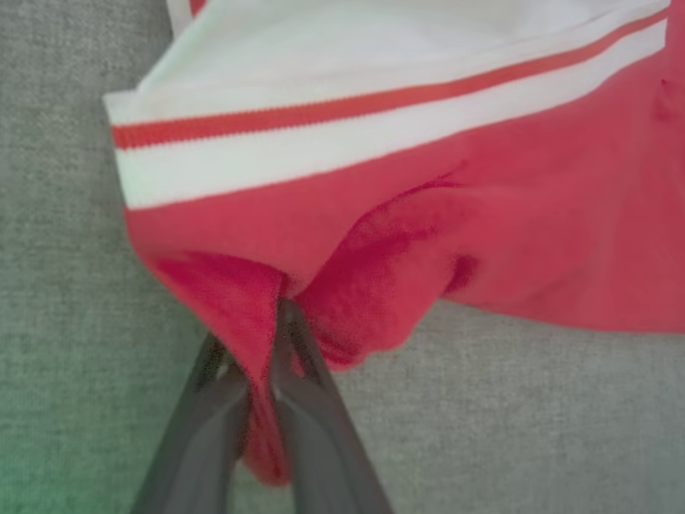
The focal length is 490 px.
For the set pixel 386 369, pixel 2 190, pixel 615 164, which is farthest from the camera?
pixel 615 164

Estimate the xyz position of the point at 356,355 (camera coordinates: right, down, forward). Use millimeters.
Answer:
(2, 19, 100)

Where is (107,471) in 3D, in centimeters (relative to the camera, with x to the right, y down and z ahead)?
(-4.0, 3.7, 7.9)

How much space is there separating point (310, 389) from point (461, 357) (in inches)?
2.16

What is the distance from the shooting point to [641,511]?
0.149m

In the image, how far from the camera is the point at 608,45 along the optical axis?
0.454 ft

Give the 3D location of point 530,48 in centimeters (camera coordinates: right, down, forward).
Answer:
(4.6, -5.2, 12.6)

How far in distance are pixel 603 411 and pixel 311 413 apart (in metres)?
0.104

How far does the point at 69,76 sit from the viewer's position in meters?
0.082

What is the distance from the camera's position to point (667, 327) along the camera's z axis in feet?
0.531

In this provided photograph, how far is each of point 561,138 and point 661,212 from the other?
59 millimetres

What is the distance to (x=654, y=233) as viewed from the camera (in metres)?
0.164

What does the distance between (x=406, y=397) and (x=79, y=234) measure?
0.075 meters

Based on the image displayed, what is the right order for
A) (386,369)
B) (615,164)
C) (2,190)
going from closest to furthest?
(2,190)
(386,369)
(615,164)

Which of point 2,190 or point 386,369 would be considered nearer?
point 2,190

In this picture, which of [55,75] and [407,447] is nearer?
[55,75]

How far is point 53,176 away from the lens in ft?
0.257

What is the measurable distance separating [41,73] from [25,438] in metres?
0.064

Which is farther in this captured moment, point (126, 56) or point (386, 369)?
point (386, 369)

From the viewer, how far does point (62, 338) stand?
0.253 feet

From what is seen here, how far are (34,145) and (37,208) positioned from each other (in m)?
0.011

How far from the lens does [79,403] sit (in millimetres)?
78

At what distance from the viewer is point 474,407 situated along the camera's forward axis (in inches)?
4.73
